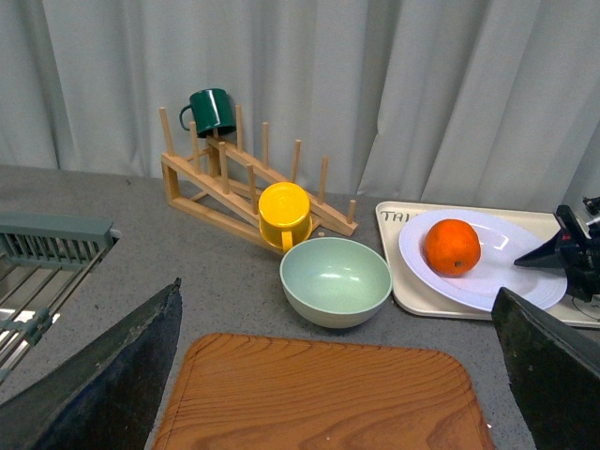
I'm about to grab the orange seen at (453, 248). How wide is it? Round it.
Somewhere near 0.07 meters.

